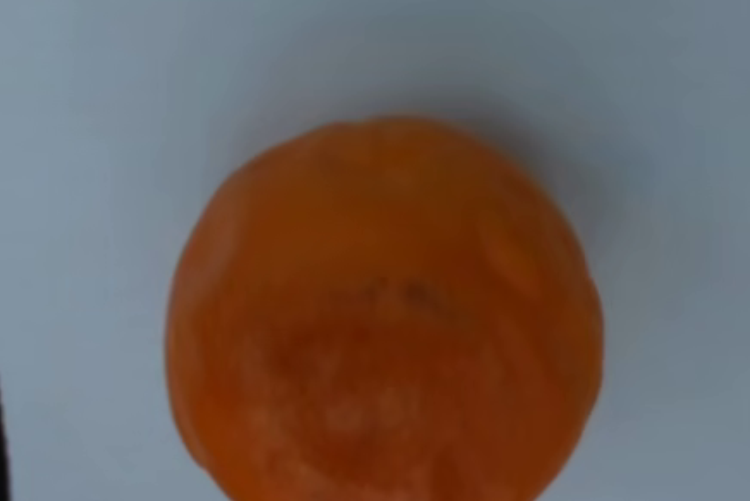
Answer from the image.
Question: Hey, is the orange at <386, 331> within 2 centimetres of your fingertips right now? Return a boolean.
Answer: false

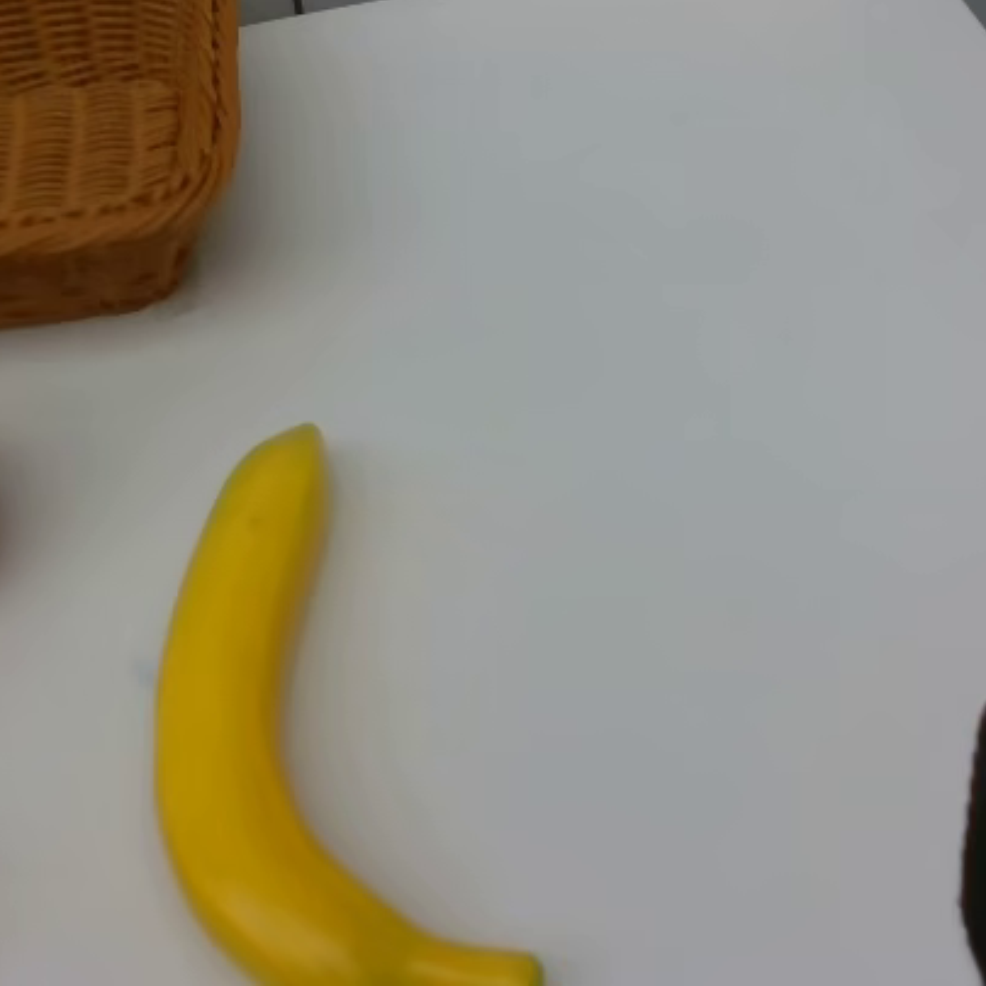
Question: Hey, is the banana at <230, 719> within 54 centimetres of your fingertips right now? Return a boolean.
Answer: true

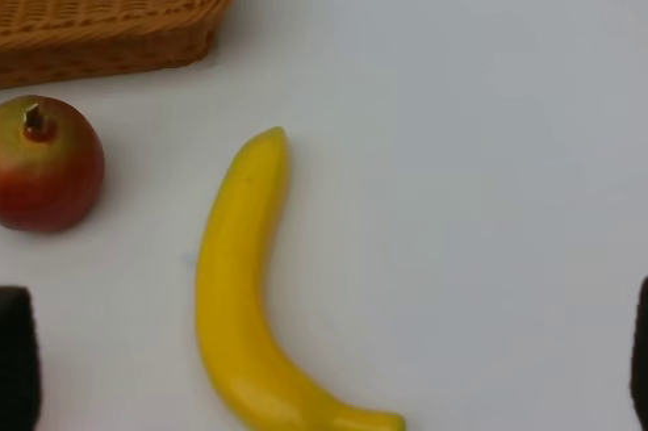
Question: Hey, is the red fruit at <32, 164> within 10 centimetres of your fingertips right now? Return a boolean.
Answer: false

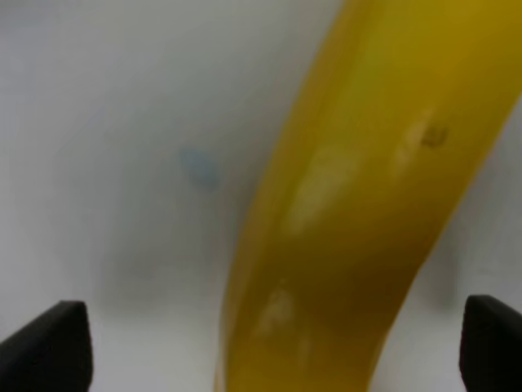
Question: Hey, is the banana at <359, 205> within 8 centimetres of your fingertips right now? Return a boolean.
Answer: true

